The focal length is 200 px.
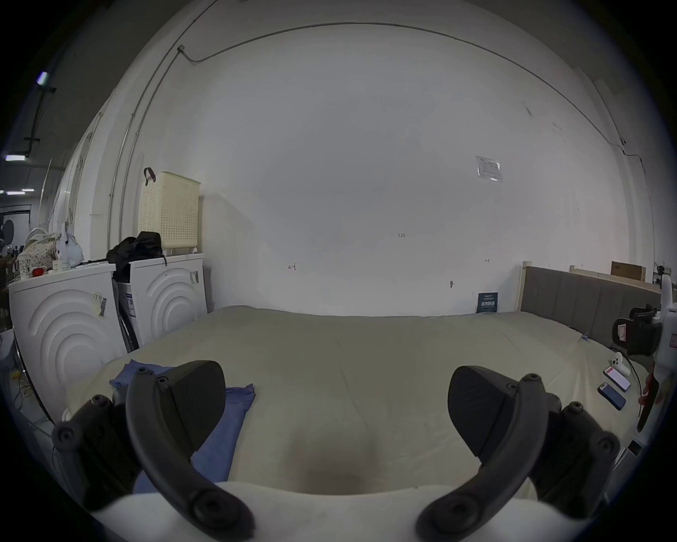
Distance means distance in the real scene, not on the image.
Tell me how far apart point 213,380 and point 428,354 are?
0.73 meters

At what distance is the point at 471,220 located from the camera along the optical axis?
3.458 feet

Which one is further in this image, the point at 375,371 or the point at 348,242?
the point at 348,242

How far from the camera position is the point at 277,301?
1200mm

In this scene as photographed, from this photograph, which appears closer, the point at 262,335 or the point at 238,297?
the point at 262,335

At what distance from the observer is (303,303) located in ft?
3.89

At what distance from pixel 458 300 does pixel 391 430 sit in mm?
1033

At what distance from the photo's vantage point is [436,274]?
111.0cm

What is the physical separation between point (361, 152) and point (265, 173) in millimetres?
607

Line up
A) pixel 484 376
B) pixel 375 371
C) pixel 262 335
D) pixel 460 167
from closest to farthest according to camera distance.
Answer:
pixel 484 376 → pixel 375 371 → pixel 262 335 → pixel 460 167

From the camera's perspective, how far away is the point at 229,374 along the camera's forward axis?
1.611ft

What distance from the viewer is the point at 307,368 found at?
0.57 meters

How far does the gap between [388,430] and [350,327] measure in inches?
24.05

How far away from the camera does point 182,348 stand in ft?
1.90

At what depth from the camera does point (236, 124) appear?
1078mm

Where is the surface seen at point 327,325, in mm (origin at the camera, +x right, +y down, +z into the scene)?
(-57, 264, 958)

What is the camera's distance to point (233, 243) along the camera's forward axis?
1184 mm

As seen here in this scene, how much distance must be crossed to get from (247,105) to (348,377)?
1.79 meters

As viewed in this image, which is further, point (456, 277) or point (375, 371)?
point (456, 277)

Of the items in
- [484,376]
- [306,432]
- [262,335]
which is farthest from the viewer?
[262,335]

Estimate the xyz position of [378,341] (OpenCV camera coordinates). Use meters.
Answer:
(0.162, 0.284, 0.778)

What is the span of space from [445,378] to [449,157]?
4.063 ft

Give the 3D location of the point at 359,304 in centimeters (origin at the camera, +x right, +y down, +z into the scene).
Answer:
(12.0, 19.1, 115.9)
